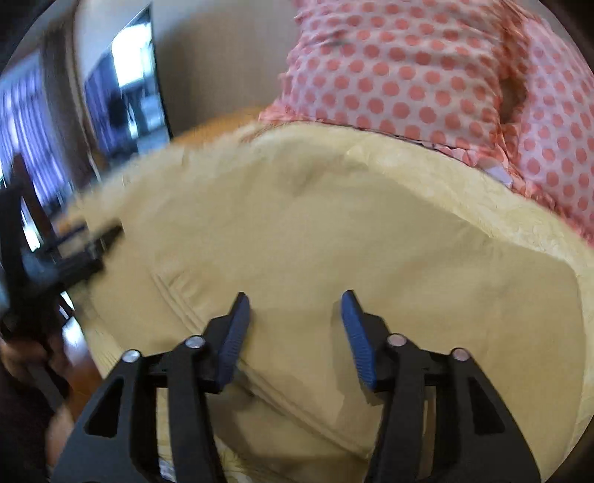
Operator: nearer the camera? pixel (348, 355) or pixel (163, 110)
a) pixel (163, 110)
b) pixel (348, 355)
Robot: b
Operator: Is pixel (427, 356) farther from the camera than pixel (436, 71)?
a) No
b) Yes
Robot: a
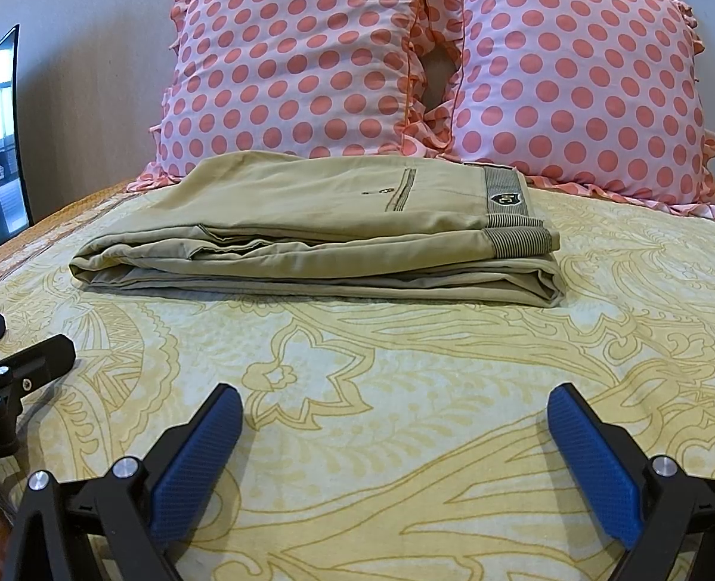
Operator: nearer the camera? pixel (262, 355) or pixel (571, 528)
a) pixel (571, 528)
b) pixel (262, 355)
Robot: a
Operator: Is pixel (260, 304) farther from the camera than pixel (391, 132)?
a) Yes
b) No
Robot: b
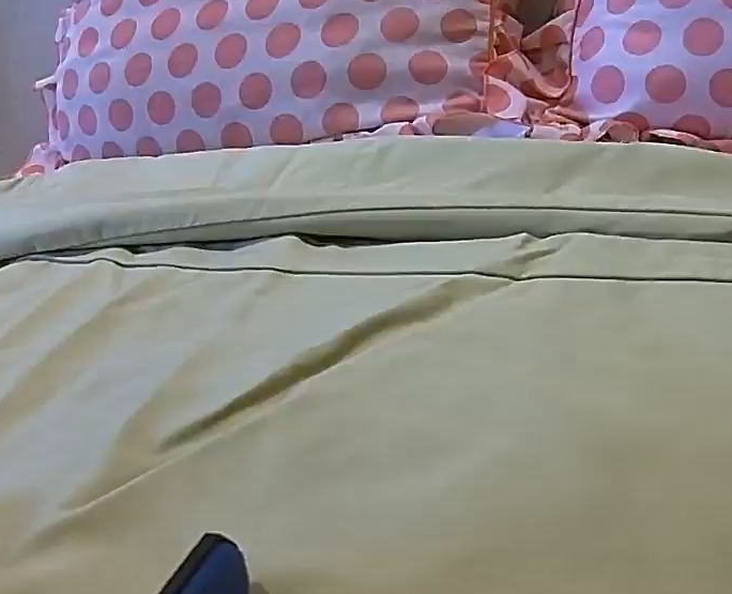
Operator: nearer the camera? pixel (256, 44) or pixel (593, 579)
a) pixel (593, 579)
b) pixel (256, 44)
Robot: a
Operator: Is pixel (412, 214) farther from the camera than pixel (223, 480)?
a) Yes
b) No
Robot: a
